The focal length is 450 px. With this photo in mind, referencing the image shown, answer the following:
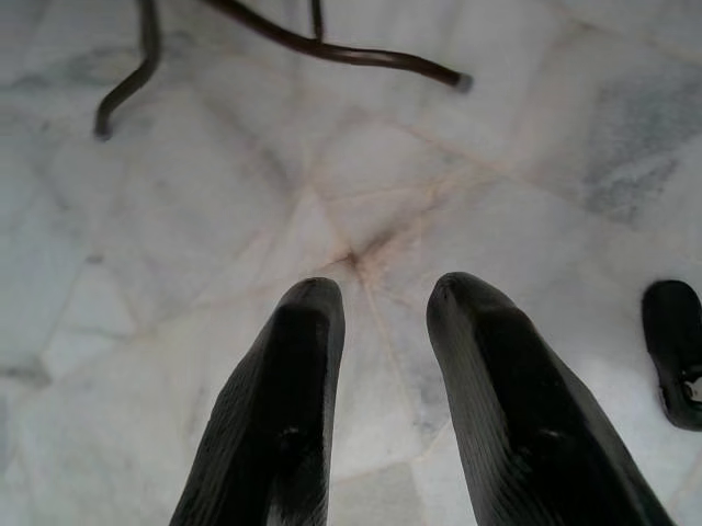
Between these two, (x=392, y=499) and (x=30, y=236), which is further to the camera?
(x=30, y=236)

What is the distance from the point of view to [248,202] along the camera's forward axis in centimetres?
78.7

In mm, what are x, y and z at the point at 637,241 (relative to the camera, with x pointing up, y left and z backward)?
(31, -405, -631)

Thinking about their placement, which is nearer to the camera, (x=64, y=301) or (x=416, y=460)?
(x=416, y=460)

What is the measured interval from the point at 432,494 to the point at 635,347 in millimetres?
360

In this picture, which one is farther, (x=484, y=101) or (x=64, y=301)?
(x=64, y=301)

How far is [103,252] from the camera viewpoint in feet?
2.77

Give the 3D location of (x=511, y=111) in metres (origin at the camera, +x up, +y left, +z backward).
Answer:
(0.235, -0.244, -0.686)

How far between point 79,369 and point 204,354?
0.879ft

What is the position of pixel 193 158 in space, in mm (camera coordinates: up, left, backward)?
(196, 299, -829)

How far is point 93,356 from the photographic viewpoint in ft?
2.72

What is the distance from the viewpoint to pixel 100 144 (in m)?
0.86

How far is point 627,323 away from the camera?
0.62 meters

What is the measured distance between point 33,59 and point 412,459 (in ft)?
3.41

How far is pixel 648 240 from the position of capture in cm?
62.9

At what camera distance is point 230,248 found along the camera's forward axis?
783 millimetres

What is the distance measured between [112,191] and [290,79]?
1.317ft

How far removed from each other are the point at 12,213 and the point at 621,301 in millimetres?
1100

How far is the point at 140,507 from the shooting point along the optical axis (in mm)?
781

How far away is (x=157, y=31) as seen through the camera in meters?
0.61

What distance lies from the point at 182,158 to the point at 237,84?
171mm
